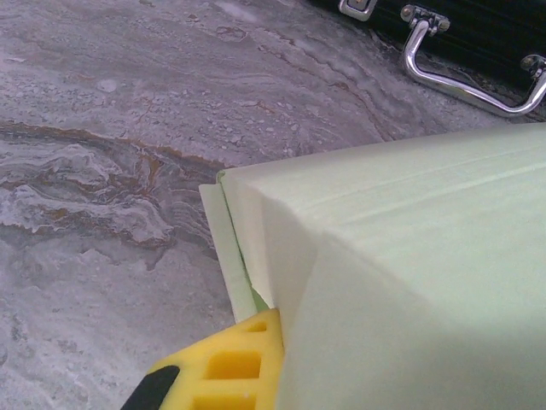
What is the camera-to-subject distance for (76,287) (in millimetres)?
146

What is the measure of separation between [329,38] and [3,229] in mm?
240

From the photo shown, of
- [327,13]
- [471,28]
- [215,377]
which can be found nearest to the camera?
[215,377]

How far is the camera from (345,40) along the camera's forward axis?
25.7 centimetres

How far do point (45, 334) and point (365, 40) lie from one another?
0.276 metres

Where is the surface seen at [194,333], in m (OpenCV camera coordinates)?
(-0.036, 0.056, 0.146)

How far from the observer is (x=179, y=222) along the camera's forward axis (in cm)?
16.8

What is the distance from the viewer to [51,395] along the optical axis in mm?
127

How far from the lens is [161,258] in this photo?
0.158 meters

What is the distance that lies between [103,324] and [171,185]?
0.237 feet

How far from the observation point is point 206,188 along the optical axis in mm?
176

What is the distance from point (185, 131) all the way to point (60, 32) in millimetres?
109

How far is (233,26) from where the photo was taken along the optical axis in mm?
241

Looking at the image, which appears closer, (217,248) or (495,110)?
(217,248)

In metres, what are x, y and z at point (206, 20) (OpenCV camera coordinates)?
(-0.051, -0.133, 0.239)

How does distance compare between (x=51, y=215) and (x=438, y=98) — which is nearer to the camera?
(x=51, y=215)

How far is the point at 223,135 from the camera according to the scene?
0.196 meters
